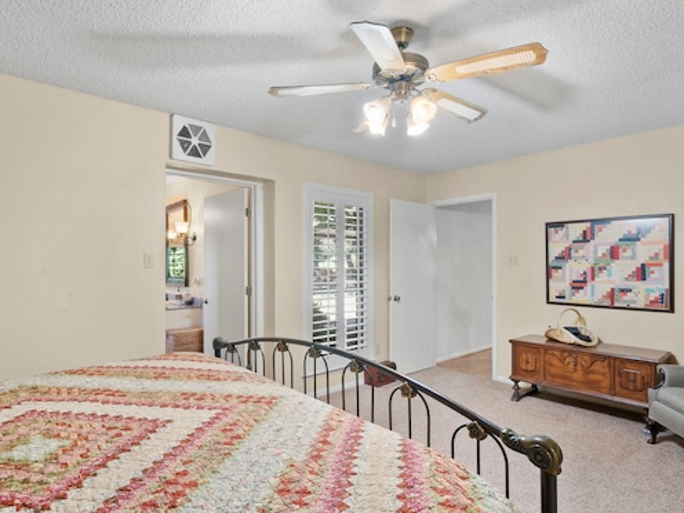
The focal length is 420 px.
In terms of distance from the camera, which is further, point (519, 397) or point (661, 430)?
point (519, 397)

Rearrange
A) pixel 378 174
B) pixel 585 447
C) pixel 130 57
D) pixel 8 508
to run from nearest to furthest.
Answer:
pixel 8 508
pixel 130 57
pixel 585 447
pixel 378 174

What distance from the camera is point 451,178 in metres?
5.05

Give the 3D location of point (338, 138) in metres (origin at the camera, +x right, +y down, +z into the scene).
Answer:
(-0.03, -1.04, 3.75)

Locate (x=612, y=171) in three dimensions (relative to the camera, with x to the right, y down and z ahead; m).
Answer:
(2.41, -0.75, 3.77)

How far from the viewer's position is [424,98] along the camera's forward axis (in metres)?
2.10

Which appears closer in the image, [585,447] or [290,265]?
[585,447]

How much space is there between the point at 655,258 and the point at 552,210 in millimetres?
968

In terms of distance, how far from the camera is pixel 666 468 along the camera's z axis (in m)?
2.57

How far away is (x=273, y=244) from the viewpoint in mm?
3821

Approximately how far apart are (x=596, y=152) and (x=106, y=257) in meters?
4.16

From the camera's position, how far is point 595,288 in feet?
12.6

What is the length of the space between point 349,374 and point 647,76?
340 centimetres

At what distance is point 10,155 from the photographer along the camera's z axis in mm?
2533

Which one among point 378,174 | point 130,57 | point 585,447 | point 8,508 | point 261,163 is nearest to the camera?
point 8,508

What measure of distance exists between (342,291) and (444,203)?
1787mm

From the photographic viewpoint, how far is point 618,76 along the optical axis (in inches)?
98.3

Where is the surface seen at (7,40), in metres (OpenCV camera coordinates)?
(-1.68, -1.08, 2.13)

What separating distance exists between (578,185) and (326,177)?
2395 mm

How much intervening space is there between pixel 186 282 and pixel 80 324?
297 centimetres

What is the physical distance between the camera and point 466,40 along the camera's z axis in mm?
2109

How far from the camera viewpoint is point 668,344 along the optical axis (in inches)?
136

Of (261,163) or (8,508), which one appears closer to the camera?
(8,508)
